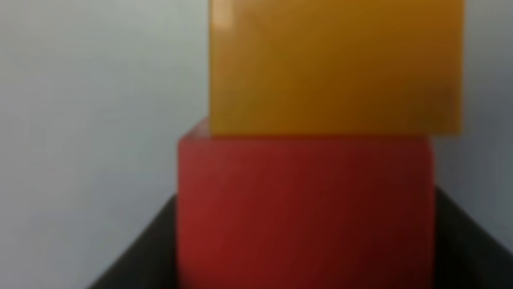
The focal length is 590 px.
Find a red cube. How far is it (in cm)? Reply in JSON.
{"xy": [307, 220], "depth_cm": 8.7}
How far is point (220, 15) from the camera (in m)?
0.090
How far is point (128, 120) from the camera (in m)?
0.130
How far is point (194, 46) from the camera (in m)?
0.129
